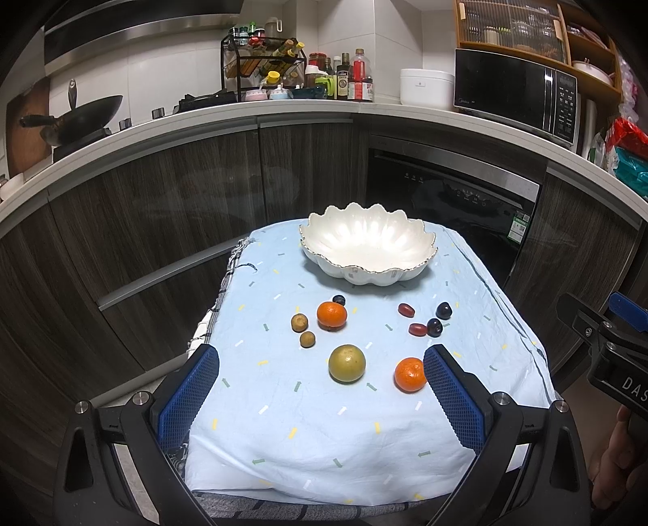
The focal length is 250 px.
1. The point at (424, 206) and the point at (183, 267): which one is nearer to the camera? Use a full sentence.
Out of the point at (424, 206) and the point at (183, 267), closest to the camera is the point at (183, 267).
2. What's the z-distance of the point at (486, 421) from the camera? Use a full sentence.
The range from the camera to the point at (486, 421) is 5.5 centimeters.
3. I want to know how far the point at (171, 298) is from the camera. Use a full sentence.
Seen from the camera, the point at (171, 298) lies at a depth of 64.6 centimeters.
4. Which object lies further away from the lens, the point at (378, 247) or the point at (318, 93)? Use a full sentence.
Of the point at (378, 247) and the point at (318, 93), the one sitting further away is the point at (318, 93).
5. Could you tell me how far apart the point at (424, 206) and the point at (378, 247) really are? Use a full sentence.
The straight-line distance between the point at (424, 206) and the point at (378, 247) is 30.6 centimeters.
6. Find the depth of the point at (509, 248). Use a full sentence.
The estimated depth of the point at (509, 248) from the camera is 53.9 centimeters.
